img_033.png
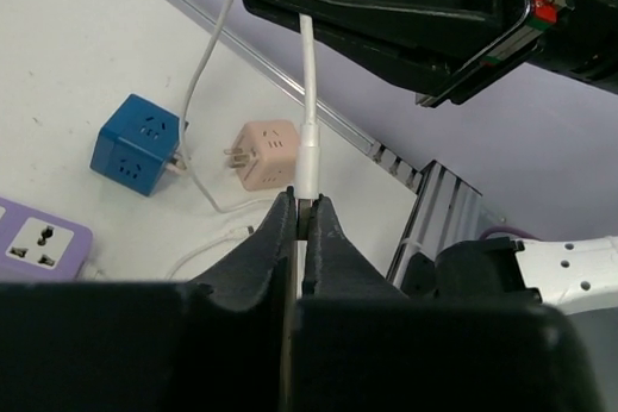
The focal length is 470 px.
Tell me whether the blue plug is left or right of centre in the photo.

Left.

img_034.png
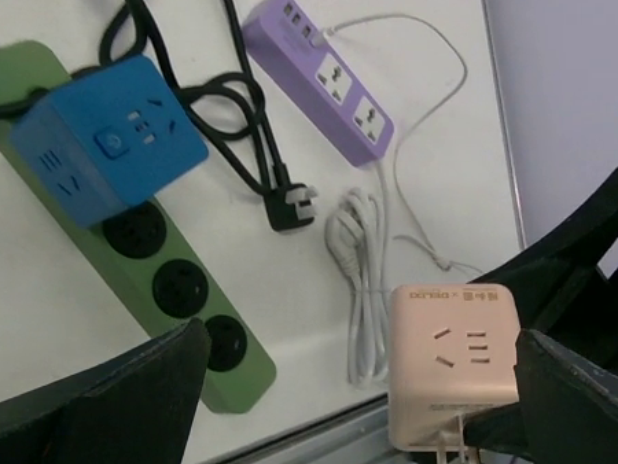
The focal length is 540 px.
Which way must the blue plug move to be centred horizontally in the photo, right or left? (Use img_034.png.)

Right.

